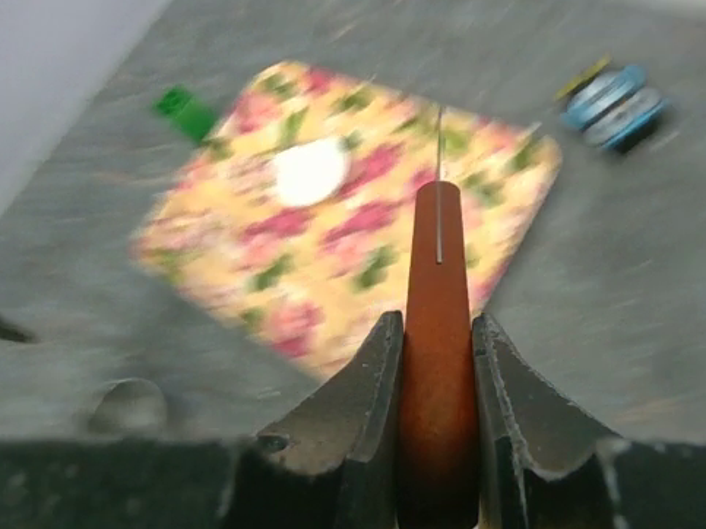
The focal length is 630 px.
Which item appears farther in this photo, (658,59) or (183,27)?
(183,27)

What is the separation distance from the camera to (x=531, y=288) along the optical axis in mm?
398

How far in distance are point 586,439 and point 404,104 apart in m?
0.45

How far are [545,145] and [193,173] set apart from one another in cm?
29.9

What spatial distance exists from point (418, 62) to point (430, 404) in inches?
17.82

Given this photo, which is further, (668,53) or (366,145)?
(366,145)

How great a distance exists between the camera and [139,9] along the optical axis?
737mm

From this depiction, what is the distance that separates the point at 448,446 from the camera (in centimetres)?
10.5

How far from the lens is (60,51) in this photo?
0.73 metres

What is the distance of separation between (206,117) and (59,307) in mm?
206

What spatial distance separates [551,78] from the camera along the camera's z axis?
1.495ft

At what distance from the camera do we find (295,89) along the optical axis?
22.04 inches

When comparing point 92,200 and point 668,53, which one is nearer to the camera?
point 668,53

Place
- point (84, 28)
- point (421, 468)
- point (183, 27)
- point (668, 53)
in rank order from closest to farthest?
point (421, 468)
point (668, 53)
point (183, 27)
point (84, 28)

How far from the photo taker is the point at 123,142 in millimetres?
640

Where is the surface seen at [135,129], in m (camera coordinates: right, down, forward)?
(-0.205, -0.130, 0.641)

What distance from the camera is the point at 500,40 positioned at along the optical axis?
19.33 inches

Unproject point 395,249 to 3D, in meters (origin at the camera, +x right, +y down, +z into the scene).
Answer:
(0.032, -0.011, 0.449)

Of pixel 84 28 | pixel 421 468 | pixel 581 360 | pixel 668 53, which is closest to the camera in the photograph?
pixel 421 468

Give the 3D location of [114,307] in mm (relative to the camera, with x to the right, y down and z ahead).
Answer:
(-192, 35, 553)

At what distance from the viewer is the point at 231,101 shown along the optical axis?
597mm

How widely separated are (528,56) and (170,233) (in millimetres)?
327

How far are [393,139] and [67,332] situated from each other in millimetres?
316
